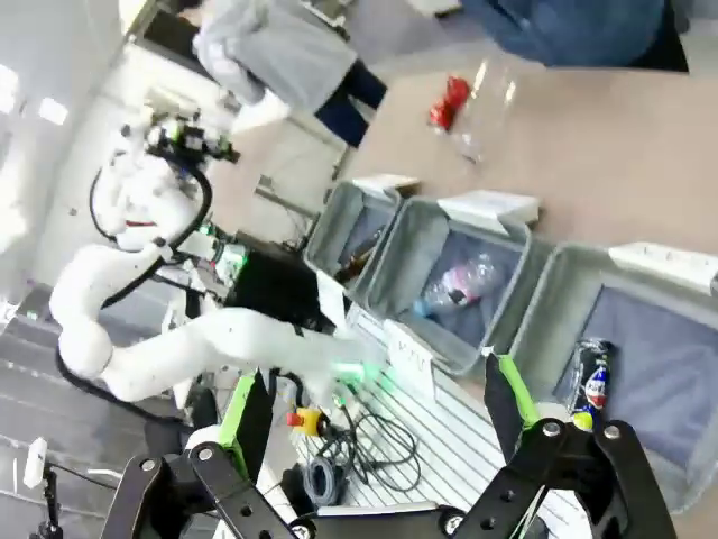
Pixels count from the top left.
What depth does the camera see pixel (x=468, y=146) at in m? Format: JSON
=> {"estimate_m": 0.77}
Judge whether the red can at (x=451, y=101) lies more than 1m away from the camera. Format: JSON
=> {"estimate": false}
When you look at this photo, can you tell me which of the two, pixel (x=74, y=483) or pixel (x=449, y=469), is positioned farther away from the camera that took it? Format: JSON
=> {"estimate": "pixel (x=74, y=483)"}
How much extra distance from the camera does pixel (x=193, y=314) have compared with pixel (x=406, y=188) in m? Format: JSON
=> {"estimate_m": 1.03}
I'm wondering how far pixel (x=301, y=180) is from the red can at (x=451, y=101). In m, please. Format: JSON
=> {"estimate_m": 2.34}
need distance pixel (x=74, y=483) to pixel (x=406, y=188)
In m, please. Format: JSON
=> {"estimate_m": 3.70}
